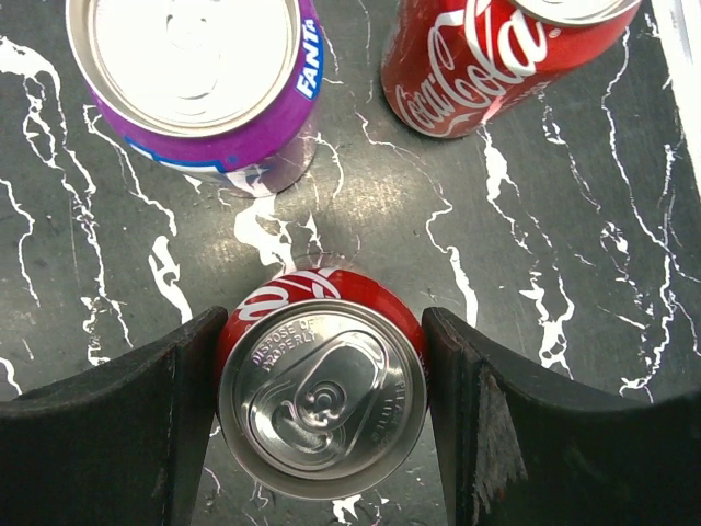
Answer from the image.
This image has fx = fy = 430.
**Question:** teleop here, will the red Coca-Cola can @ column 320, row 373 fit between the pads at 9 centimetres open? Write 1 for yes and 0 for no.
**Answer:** 1

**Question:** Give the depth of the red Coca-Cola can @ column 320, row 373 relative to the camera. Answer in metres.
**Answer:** 0.108 metres

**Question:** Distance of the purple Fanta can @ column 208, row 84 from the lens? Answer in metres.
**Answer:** 0.103 metres

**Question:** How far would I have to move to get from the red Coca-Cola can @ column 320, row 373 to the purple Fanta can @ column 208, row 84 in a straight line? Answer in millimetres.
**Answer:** 75 millimetres

